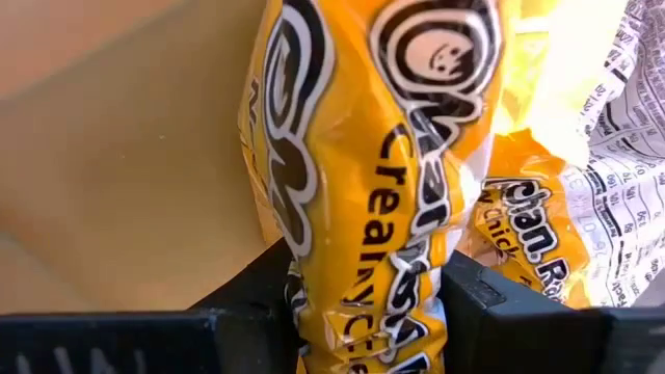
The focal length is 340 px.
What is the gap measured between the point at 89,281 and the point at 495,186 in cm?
14.0

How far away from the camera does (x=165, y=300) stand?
0.133 metres

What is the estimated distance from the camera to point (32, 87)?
100 mm

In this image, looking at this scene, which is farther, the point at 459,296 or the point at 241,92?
the point at 241,92

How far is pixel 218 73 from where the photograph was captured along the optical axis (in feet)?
0.373

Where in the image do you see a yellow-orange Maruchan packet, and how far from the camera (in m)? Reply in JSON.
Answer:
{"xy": [375, 156], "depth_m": 0.052}

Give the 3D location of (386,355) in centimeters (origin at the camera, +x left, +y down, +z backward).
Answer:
(-1.1, 3.3, -6.5)

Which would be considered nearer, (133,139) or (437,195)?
(437,195)

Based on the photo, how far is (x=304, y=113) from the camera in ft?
0.174

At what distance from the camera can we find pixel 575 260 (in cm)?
9.4

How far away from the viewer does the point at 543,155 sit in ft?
0.276

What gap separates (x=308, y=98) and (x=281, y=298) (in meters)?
0.038

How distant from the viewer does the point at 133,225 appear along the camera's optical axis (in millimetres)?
120

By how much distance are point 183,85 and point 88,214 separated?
55 millimetres

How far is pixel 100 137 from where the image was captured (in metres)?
0.109

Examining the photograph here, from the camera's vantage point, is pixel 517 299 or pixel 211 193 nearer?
pixel 517 299

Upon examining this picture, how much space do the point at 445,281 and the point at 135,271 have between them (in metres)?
0.112

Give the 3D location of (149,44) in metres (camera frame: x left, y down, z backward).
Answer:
(0.057, -0.045, -0.105)
